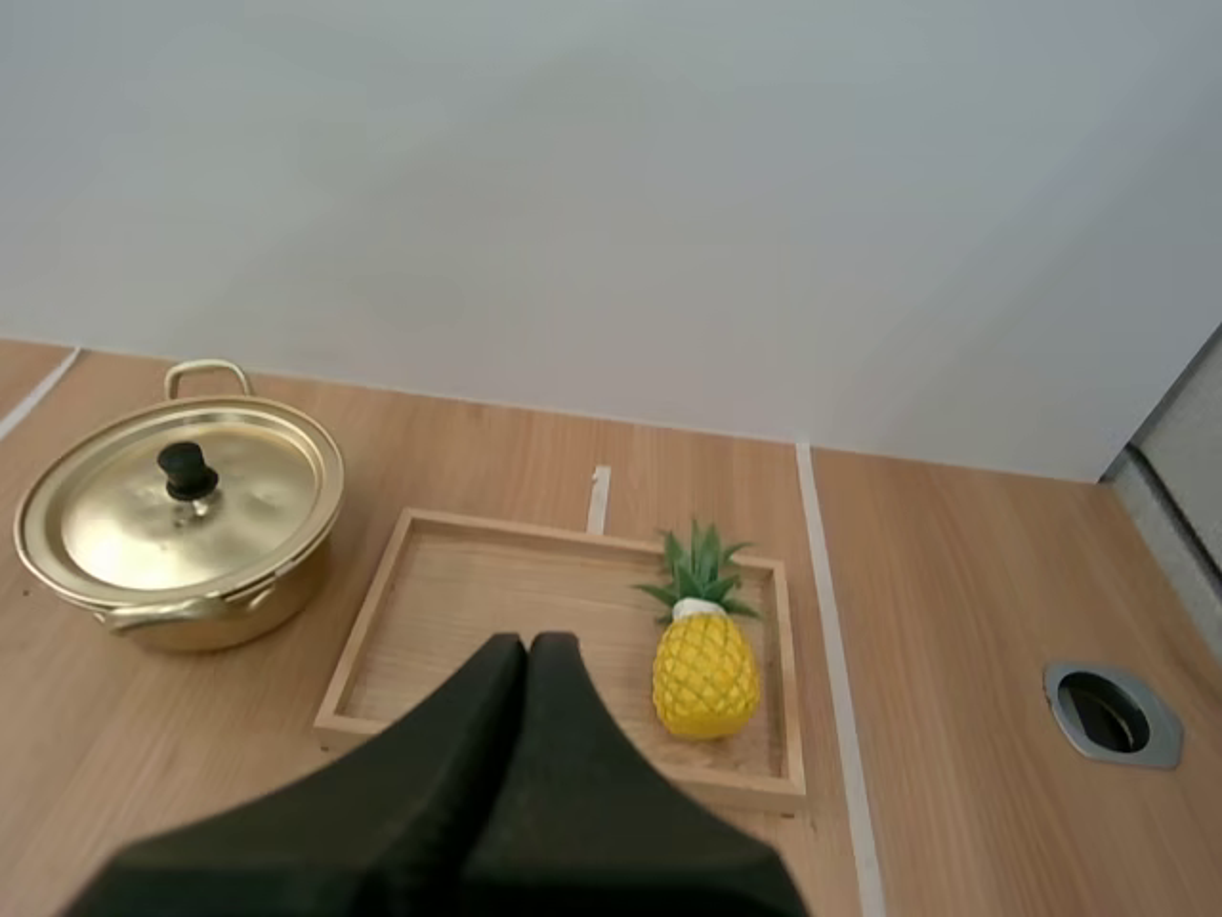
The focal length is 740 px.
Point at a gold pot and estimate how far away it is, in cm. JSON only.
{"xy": [184, 520], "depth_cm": 40.8}
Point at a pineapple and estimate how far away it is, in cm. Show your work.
Location: (707, 677)
Edge pixels: (689, 550), (717, 737)
Span in the image = √((717 - 689)² + (737 - 550)²) = 189 px
Real span ≈ 10.5 cm
Depth = focal length · real span / span in the image = 740 · 10.5 / 189 = 41.1 cm
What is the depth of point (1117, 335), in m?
0.53
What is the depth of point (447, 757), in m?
0.07
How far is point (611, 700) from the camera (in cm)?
42.9
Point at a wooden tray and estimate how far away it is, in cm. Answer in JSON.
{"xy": [461, 581], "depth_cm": 47.8}
